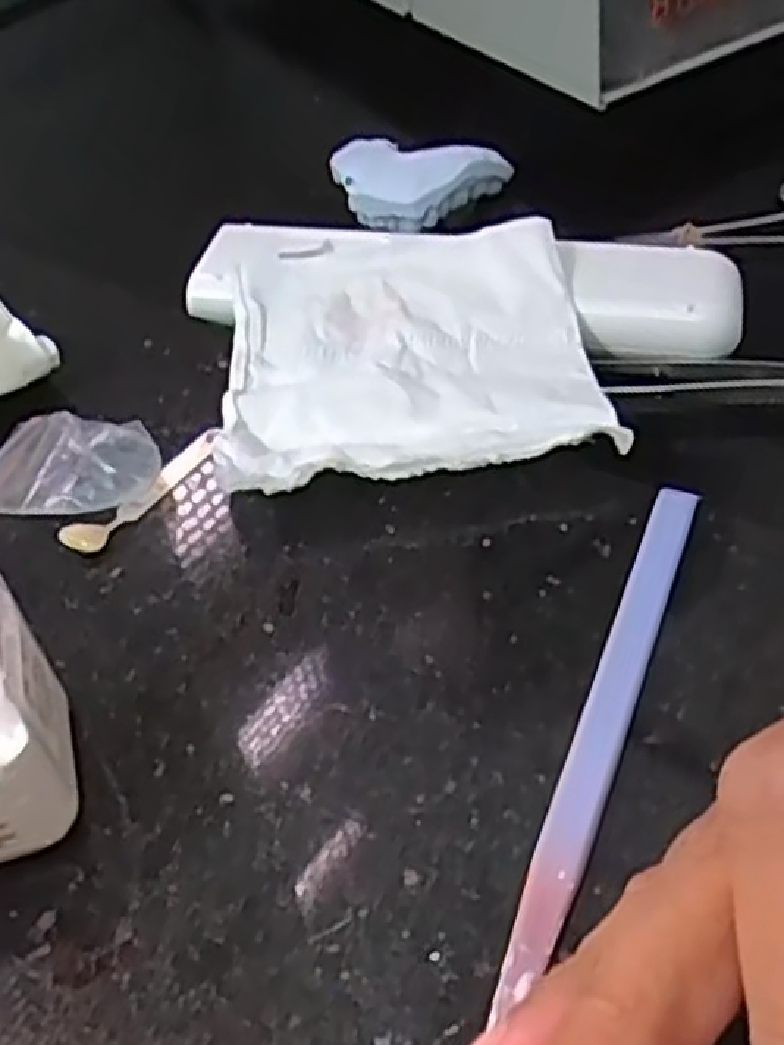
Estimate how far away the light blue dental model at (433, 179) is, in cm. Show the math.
Opposite edges: (328, 163), (513, 177)
True size ≈ 7.2 cm
Size in pixels = √((513 - 328)² + (177 - 163)²) = 186 px
Focal length ≈ 1020 px
Depth = focal length × true size / size in pixels = 1020 × 7.2 / 186 = 39.5 cm
